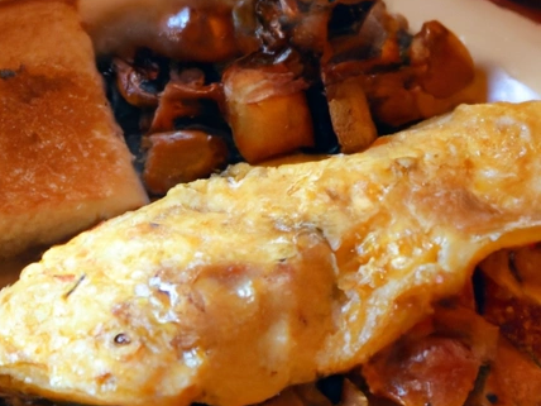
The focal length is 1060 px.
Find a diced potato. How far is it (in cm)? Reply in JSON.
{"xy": [267, 111], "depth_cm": 31.8}
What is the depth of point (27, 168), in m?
0.323
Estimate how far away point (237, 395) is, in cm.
24.5
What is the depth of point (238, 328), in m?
0.247
